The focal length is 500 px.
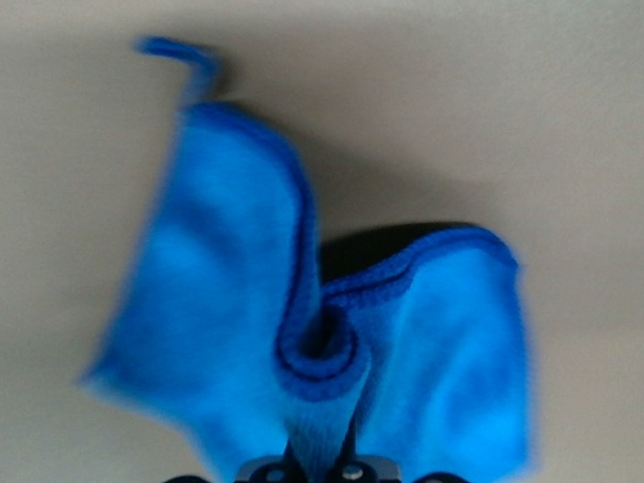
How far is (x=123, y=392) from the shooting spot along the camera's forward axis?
0.682 feet

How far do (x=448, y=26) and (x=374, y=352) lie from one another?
0.366 feet

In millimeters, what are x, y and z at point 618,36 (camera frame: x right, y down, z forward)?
(97, -67, 156)

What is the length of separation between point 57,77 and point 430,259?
14.3cm

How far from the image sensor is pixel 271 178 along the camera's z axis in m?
0.166

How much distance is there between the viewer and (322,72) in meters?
0.170

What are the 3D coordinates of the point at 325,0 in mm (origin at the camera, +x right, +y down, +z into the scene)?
(1, -77, 161)

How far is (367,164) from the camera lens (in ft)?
0.592

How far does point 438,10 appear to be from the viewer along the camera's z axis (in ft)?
0.520

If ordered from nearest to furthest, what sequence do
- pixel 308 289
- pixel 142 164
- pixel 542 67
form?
pixel 308 289, pixel 542 67, pixel 142 164

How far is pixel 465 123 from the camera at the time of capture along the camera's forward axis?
0.564 feet

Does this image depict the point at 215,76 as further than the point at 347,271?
No

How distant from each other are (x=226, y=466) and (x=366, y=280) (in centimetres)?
10.1

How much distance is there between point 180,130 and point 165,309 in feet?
0.217

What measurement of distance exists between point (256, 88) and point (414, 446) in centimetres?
14.4

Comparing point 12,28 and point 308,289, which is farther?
point 12,28

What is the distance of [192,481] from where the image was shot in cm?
11.3

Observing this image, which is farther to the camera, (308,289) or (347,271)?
(347,271)

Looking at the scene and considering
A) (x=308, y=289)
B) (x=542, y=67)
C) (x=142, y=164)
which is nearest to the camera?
(x=308, y=289)

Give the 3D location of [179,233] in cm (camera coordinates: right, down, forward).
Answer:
(-5.0, -0.3, 18.0)

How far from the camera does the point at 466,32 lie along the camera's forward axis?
16.0 centimetres

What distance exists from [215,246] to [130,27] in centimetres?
7.7

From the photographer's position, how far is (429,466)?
192mm
